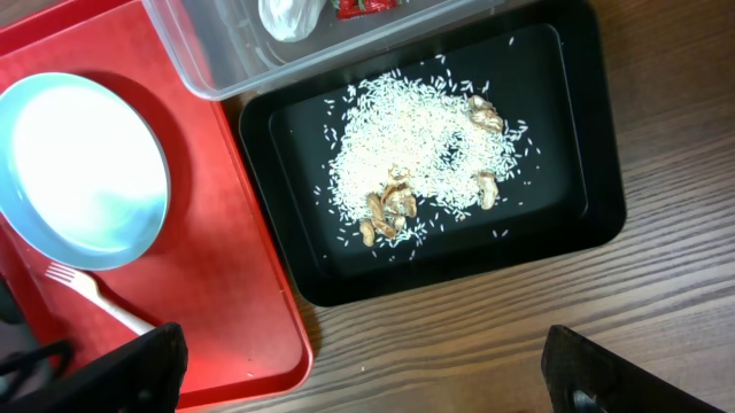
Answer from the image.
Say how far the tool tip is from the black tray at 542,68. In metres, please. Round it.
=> Roughly 0.28 m.
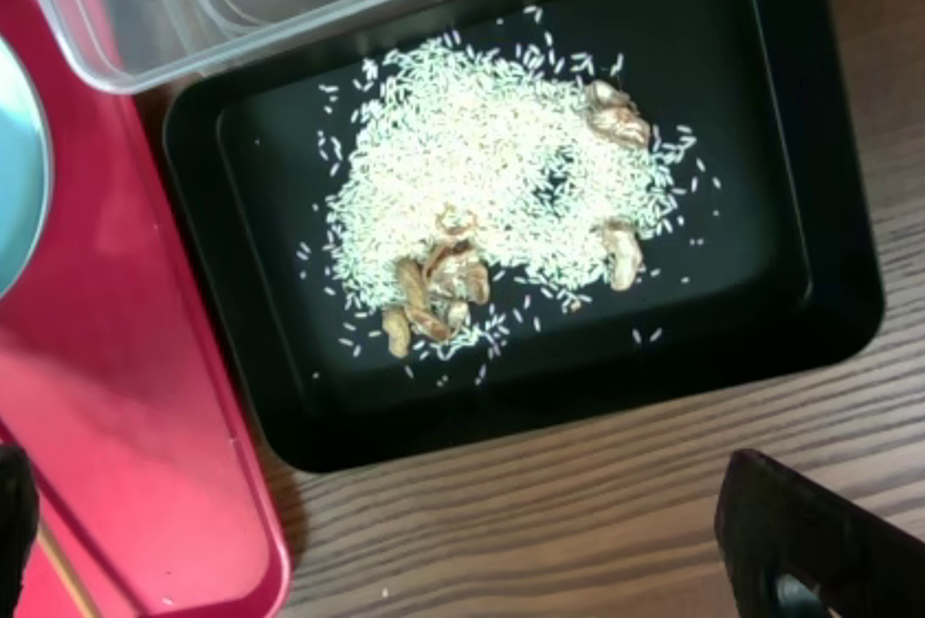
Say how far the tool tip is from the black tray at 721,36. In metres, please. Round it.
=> Roughly 0.28 m.
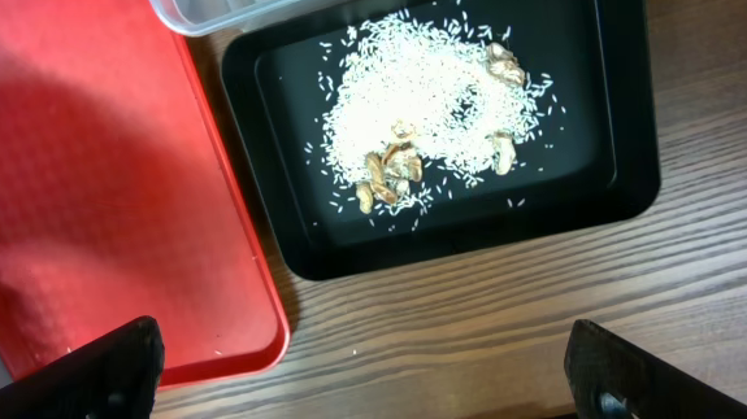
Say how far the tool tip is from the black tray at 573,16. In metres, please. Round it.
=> Roughly 0.28 m.
